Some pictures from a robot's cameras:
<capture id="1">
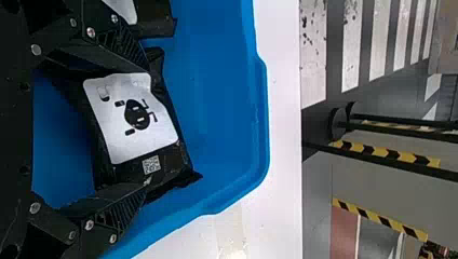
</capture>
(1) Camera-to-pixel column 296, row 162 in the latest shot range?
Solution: 41.3 centimeters.
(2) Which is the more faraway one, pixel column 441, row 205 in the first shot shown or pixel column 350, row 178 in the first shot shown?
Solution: Pixel column 350, row 178 in the first shot shown.
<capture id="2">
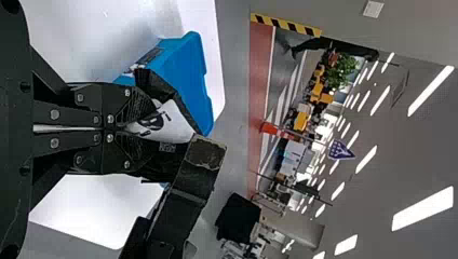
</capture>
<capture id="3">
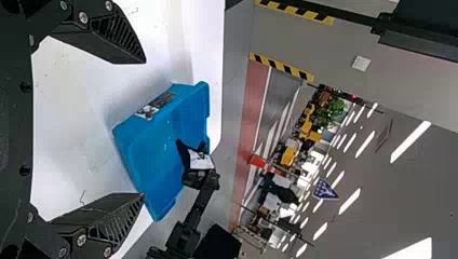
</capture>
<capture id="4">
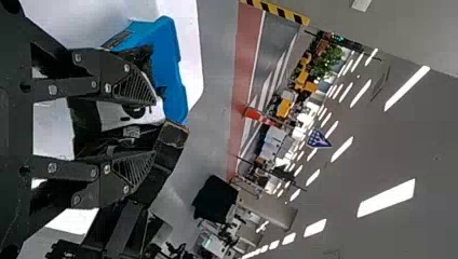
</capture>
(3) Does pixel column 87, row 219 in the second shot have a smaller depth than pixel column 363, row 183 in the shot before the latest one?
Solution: Yes.
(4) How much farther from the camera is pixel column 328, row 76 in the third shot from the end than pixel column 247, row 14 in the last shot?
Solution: 734.3 centimeters.
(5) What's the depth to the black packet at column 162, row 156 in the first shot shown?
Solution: 19.6 centimeters.
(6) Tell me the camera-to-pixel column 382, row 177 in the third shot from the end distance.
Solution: 436.1 centimeters.
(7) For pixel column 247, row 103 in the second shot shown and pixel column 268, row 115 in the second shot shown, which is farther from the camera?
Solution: Pixel column 268, row 115 in the second shot shown.
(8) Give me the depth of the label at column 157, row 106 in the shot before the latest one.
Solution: 46.0 centimeters.
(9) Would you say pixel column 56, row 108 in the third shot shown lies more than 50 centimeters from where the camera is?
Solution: No.
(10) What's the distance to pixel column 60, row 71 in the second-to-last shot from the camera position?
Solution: 31.6 centimeters.
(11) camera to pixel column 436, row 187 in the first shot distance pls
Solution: 174.9 centimeters.
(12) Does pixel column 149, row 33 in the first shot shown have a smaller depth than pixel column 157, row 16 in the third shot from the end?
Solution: Yes.
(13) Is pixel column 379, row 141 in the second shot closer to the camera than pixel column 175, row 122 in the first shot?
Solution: No.
